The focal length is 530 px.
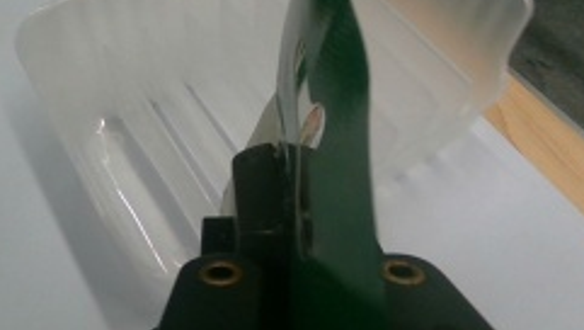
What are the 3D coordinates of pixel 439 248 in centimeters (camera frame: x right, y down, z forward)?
(7.9, 4.6, 29.9)

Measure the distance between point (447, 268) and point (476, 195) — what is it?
0.051 m

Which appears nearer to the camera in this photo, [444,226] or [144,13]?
[144,13]

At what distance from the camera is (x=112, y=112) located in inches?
12.30

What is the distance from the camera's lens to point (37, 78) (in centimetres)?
23.8

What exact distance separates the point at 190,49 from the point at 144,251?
0.123 metres

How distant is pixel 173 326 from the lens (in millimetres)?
63

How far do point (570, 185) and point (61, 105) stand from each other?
0.314m

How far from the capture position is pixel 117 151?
306 mm

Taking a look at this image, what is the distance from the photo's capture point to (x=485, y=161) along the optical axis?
13.05 inches

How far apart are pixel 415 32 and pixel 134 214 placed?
0.185 m

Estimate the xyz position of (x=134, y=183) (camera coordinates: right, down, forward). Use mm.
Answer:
(-91, 11, 297)

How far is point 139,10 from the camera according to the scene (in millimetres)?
272

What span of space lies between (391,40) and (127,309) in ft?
0.670

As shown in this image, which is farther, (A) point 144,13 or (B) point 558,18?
(B) point 558,18

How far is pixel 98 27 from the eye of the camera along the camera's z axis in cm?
26.4

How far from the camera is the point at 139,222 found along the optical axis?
0.286 m

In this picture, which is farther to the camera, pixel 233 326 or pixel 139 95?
pixel 139 95

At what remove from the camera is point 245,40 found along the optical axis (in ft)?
1.103

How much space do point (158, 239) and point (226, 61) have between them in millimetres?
124

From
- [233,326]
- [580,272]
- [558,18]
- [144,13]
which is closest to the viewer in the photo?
[233,326]

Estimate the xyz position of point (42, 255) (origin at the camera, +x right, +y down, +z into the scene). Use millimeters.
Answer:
(-134, 49, 270)

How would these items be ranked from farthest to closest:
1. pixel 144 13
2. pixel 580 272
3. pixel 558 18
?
pixel 558 18, pixel 580 272, pixel 144 13
